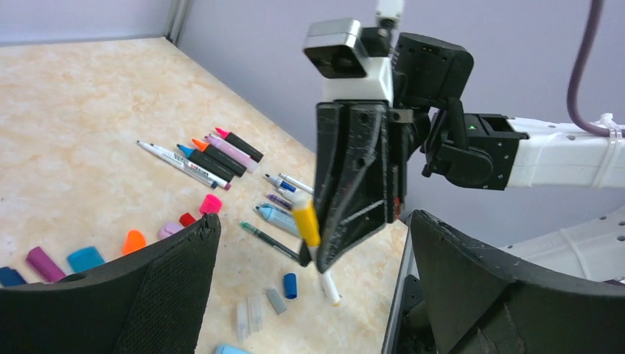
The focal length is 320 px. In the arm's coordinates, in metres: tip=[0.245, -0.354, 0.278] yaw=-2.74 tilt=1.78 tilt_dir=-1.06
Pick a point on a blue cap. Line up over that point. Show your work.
Blue cap: at (290, 276)
Spot straight below the gripper: below the picture
Error right in the picture ≈ 0.092 m
Error up in the picture ≈ 0.160 m
Picture right, in the arm's axes = (cos(yaw), sin(yaw)) = (cos(-2.74), sin(-2.74)) = (-0.920, -0.391)
Picture up, in the arm's axes = (-sin(yaw), cos(yaw)) = (0.391, -0.920)
Move = error right × picture right + error up × picture up = 0.092 × (-0.920, -0.391) + 0.160 × (0.391, -0.920) = (-0.022, -0.183) m
Target = tip + move = (0.245, -0.354) + (-0.022, -0.183) = (0.223, -0.537) m
Length of the move = √((-0.022)² + (-0.183)²) = 0.184 m
Lined up to begin with (within 0.02 m)? 0.184 ≥ 0.02, so no
